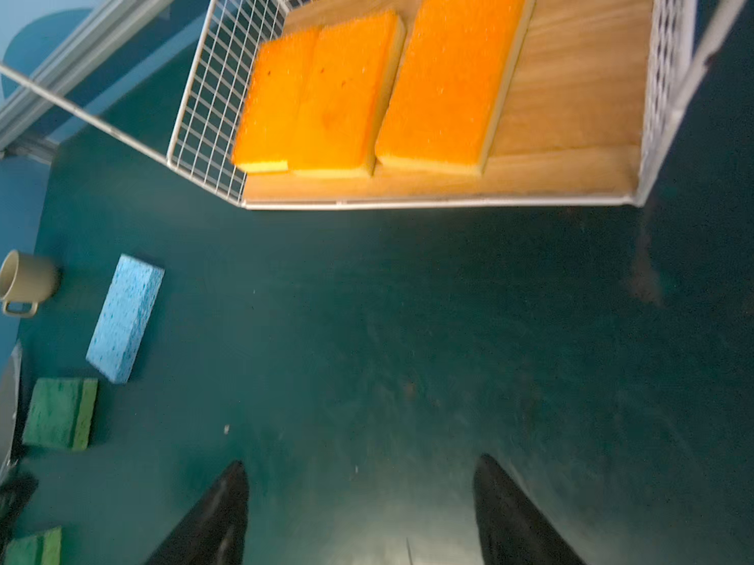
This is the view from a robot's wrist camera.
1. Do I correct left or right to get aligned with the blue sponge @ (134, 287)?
Left
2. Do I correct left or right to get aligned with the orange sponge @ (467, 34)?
Right
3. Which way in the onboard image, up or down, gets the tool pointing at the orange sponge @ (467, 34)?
Up
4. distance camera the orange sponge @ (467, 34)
About 21.9 centimeters
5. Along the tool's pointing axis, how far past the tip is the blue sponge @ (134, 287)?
About 27.8 centimeters
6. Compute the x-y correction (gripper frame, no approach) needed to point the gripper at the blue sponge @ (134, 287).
24.5 centimeters left and 8.3 centimeters down
